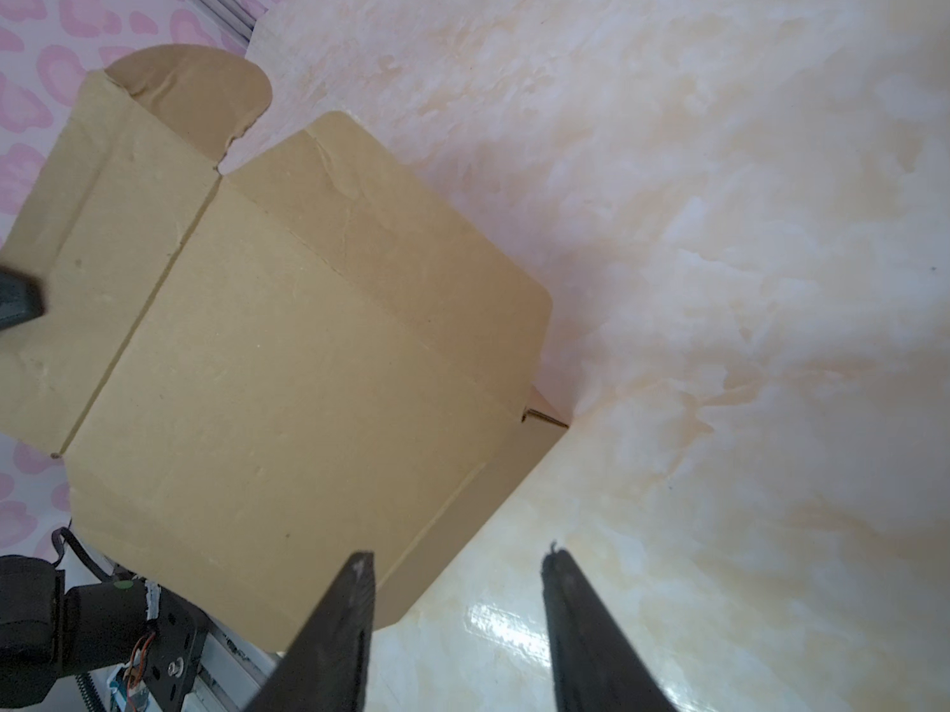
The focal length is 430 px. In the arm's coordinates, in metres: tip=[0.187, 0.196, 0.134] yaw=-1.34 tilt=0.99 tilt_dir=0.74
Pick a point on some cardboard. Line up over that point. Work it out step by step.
Cardboard: at (269, 373)
Going straight down, the gripper lands at: (628, 541)
Offset right in the picture ~ -0.093 m
Offset up in the picture ~ 0.058 m
Picture right, in the arm's axes = (cos(yaw), sin(yaw)) = (cos(-1.34), sin(-1.34)) = (0.229, -0.973)
Picture up, in the arm's axes = (-sin(yaw), cos(yaw)) = (0.973, 0.229)
Move = offset right * picture right + offset up * picture up = -0.093 * (0.229, -0.973) + 0.058 * (0.973, 0.229) = (0.035, 0.104) m
Goal = tip + move = (0.187, 0.196) + (0.035, 0.104) = (0.222, 0.300) m
Length of the move = sqrt(0.035**2 + 0.104**2) = 0.110 m
Lined up before moving (within 0.02 m)? 0.110 >= 0.02, so no
